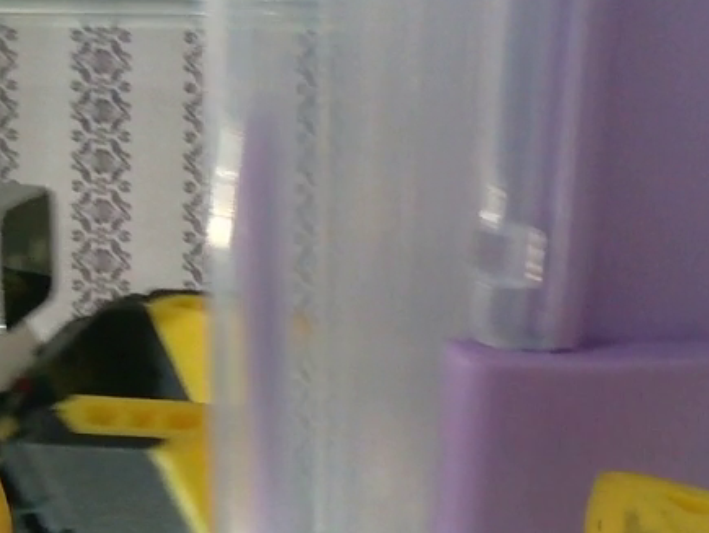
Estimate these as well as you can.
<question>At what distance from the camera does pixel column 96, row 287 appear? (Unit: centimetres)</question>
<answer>74.6 centimetres</answer>
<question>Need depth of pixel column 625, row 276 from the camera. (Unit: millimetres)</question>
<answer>113 millimetres</answer>
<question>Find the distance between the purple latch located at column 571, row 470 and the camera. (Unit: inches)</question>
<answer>4.3 inches</answer>
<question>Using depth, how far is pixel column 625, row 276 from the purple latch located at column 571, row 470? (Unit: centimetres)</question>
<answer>3.4 centimetres</answer>
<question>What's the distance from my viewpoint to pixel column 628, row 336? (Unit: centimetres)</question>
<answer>11.5 centimetres</answer>
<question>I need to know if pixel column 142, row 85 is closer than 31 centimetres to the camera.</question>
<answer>no</answer>
